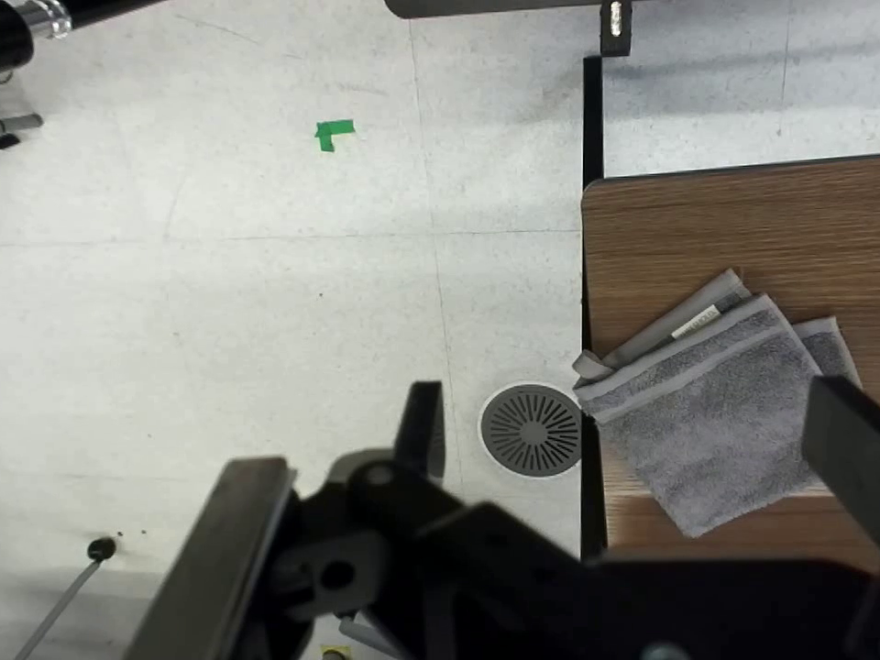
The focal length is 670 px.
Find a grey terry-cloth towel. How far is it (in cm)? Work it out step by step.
Pixel: (695, 411)
Endpoints: (632, 468), (820, 372)
Span in the image = √((820 - 632)² + (468 - 372)²) = 211 px
Real span ≈ 18.0 cm
Depth = focal length × real span / span in the image = 670 × 18.0 / 211 = 57.2 cm
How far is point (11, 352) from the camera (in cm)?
165.1
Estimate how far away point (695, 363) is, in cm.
54.7
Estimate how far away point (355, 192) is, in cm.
133.4
